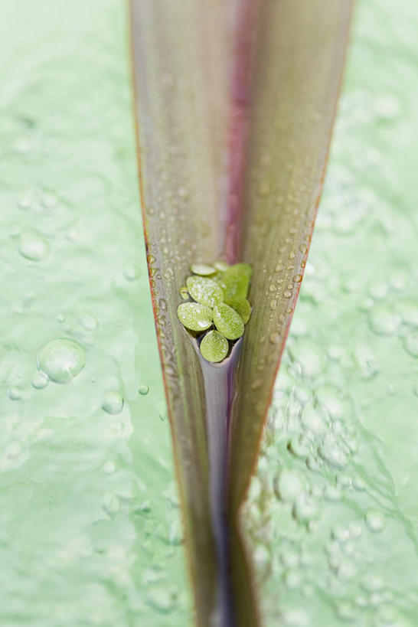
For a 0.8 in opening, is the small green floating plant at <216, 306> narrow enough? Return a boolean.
true
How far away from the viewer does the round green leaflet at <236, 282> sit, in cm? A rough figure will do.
12 cm
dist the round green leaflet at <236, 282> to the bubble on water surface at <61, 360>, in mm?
26 mm
